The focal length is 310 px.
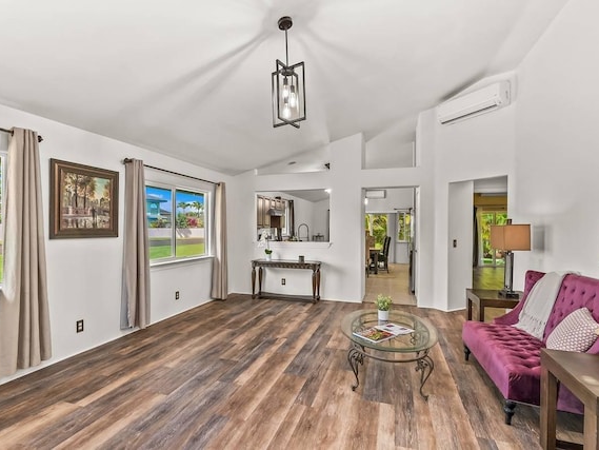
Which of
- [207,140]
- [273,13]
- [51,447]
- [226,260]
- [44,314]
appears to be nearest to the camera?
[51,447]

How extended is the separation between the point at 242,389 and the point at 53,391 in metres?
1.54

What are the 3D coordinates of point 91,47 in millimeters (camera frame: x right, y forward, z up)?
(-1467, 2177, 1243)

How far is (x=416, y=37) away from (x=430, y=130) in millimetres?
2455

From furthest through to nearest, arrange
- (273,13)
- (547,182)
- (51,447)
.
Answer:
(547,182) > (273,13) > (51,447)

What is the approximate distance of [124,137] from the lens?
145 inches

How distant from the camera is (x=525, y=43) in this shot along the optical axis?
3.69 metres

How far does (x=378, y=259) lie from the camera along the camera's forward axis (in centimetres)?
934

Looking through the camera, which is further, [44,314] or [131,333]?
[131,333]

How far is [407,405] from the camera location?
2.40m

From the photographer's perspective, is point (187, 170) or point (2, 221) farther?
point (187, 170)

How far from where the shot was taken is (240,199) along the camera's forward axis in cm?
620

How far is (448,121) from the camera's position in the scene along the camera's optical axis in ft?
16.1

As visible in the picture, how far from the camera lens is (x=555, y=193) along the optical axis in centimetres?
336

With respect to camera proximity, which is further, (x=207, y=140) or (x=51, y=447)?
(x=207, y=140)

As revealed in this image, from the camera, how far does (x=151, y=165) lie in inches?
166

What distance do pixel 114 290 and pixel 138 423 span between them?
6.43 ft

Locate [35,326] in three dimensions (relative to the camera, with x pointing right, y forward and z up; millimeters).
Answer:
(-2300, 2684, -878)

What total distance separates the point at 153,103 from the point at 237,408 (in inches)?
112

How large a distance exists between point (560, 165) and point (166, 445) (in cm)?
422

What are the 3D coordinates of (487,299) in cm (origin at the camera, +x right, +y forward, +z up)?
(200, 337, -79)

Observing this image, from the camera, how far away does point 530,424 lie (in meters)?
2.20

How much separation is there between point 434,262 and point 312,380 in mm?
3334
